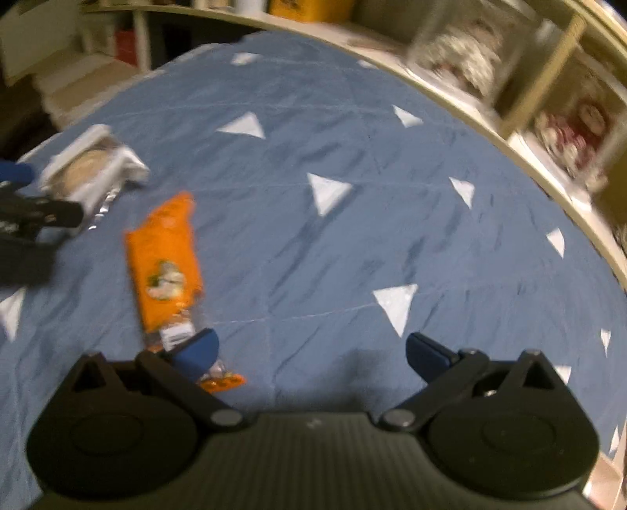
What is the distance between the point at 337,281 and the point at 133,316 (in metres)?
0.144

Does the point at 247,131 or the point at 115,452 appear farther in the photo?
the point at 247,131

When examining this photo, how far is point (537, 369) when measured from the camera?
0.227 feet

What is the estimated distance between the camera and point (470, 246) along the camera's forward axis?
245mm

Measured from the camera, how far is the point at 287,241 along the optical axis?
21.1 cm

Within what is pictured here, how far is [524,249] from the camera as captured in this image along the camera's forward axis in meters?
0.262

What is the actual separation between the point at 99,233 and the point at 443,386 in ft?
0.770

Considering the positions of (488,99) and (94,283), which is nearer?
(94,283)

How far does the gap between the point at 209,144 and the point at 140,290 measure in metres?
0.145

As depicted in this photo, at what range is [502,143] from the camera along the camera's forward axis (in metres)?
0.339

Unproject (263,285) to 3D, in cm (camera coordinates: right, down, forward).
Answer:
(-3.4, 1.3, 19.6)

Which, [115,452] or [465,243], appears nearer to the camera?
[115,452]

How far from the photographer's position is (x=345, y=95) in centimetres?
29.8

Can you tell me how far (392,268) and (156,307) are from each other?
0.168m

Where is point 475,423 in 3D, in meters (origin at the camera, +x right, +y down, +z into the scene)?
(0.035, 0.034, 0.049)

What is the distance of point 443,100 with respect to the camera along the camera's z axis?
0.357 metres

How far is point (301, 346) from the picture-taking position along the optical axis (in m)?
0.186
